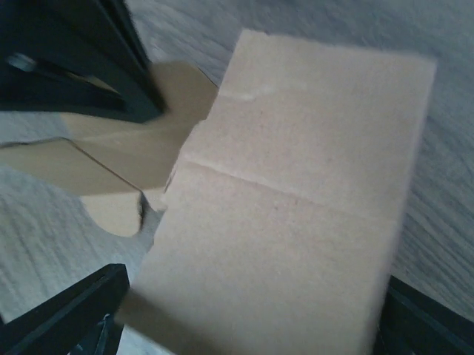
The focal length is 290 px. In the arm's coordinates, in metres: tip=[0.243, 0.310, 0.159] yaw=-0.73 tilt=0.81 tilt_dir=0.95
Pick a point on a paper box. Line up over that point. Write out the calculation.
Paper box: at (269, 260)
Spot straight below the gripper: (240, 281)
Gap right in the image ≈ 0.010 m
Gap up in the image ≈ 0.004 m
Image right, in the arm's axes = (cos(yaw), sin(yaw)) = (cos(-0.73), sin(-0.73)) = (0.745, -0.667)
Image up, in the arm's axes = (-sin(yaw), cos(yaw)) = (0.667, 0.745)
Move = gap right * image right + gap up * image up = 0.010 * (0.745, -0.667) + 0.004 * (0.667, 0.745) = (0.010, -0.004) m
Target = tip + move = (0.243, 0.310) + (0.010, -0.004) = (0.253, 0.306) m
Distance to move = sqrt(0.010^2 + (-0.004)^2) = 0.011 m
Already lined up (within 0.02 m)? 0.011 < 0.02, so yes
